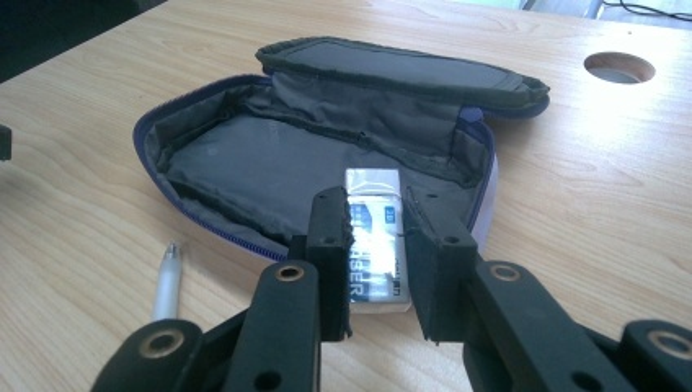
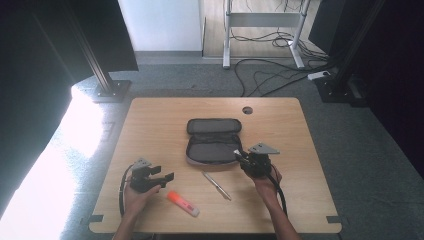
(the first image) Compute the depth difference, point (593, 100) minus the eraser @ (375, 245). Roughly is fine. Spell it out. Seven inches
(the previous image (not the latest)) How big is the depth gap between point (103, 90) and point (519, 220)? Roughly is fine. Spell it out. Six inches
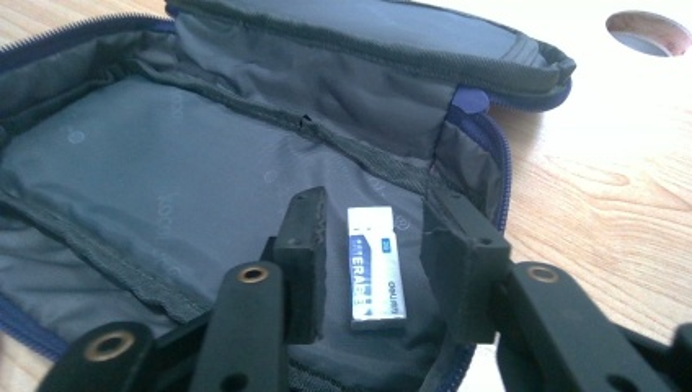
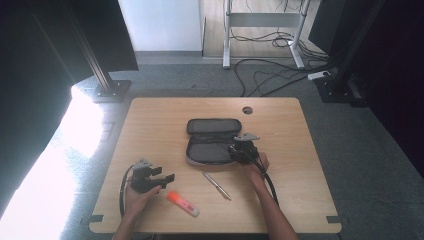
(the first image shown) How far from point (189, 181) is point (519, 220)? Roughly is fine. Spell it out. Eight inches
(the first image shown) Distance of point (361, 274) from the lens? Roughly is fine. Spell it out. Four inches
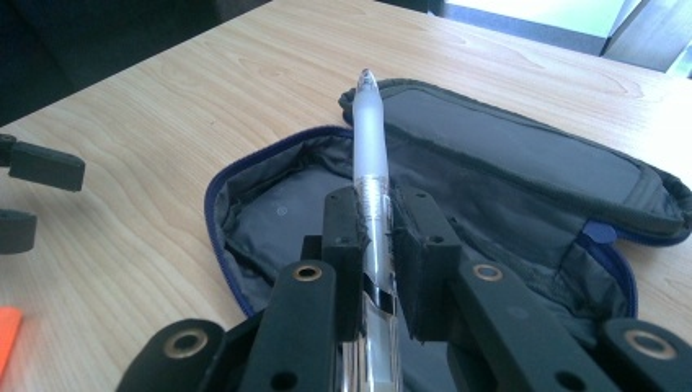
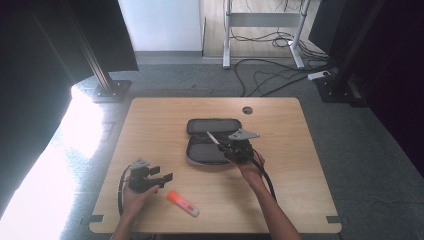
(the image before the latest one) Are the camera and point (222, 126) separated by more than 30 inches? No
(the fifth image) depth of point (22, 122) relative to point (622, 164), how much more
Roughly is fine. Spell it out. Six inches
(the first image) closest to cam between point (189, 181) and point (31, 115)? Point (189, 181)
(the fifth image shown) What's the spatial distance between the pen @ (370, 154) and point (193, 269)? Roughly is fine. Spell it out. Seven inches
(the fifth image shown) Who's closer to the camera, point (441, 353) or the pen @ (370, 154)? The pen @ (370, 154)
